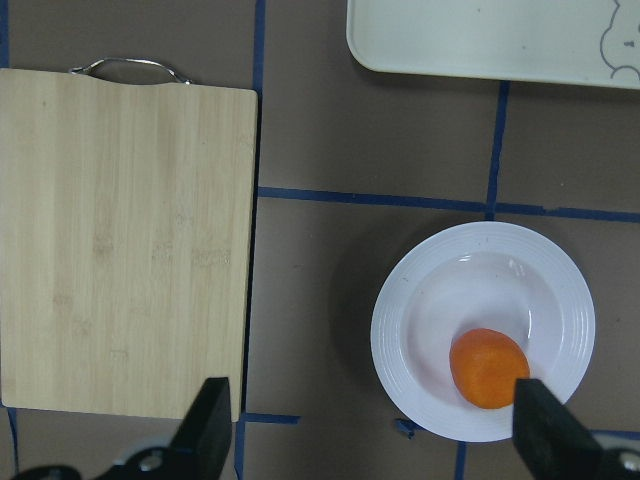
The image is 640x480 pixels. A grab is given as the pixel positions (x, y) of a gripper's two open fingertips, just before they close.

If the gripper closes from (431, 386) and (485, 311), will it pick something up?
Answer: No

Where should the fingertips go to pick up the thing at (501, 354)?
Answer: [[462, 407], [505, 327]]

